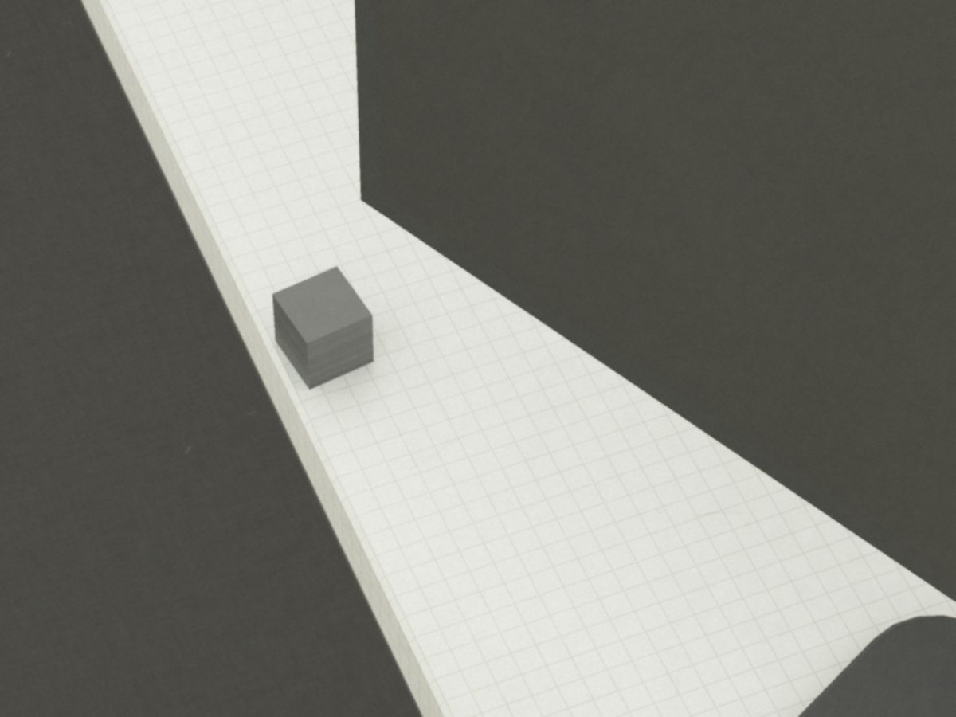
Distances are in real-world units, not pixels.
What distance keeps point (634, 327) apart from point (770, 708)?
179mm

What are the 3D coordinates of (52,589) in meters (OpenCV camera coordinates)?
(-0.243, 0.132, 1.852)

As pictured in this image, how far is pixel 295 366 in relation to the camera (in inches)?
41.35

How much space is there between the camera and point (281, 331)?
1049mm

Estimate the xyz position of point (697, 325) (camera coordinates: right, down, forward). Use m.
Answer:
(0.055, -0.008, 0.820)

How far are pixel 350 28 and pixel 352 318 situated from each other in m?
0.155

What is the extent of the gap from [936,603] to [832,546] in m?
0.037

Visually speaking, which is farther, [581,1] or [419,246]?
[419,246]

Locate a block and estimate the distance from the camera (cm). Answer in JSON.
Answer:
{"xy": [323, 327], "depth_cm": 103.3}

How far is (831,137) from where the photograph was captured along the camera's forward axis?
73.5 centimetres

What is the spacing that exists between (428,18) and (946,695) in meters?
0.279

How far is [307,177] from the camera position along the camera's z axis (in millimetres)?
1106

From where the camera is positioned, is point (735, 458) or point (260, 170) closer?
point (735, 458)

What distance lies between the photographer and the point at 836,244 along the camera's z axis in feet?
2.490

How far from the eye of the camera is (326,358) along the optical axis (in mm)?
1040

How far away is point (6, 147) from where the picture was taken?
2.067m

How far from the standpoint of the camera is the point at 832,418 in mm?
804

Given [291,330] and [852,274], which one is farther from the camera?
[291,330]
